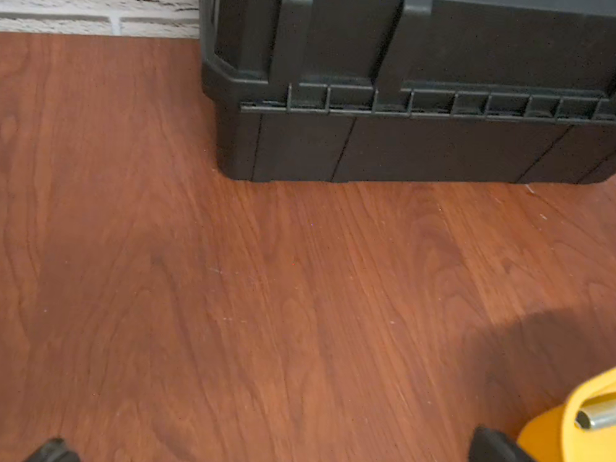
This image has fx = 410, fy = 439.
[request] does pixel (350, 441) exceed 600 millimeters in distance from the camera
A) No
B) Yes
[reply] A)
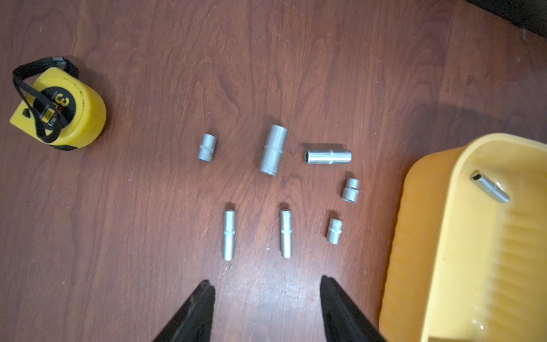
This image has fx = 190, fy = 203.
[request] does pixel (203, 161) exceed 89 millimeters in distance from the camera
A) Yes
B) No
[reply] A)
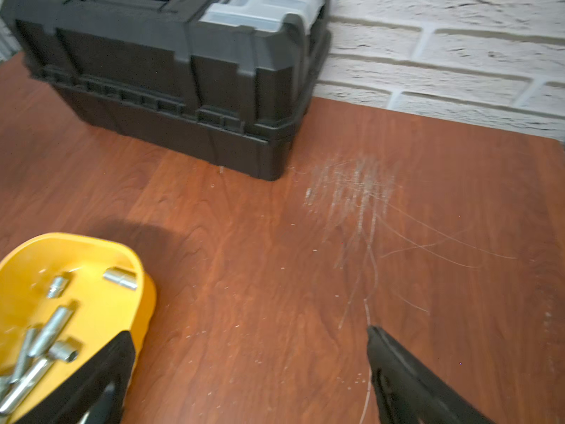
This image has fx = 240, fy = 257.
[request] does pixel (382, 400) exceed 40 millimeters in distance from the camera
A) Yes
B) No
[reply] A)
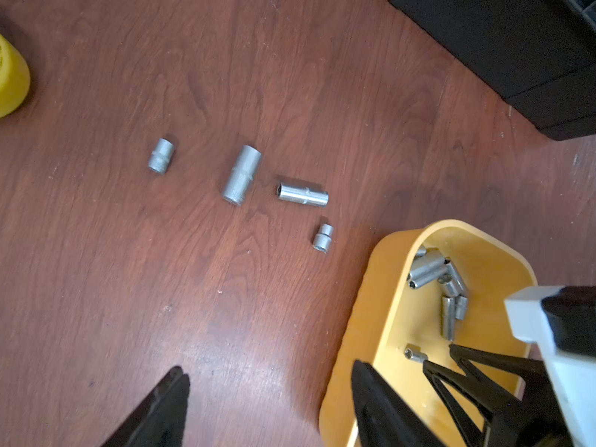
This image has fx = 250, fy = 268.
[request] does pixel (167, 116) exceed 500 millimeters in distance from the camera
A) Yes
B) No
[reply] B)
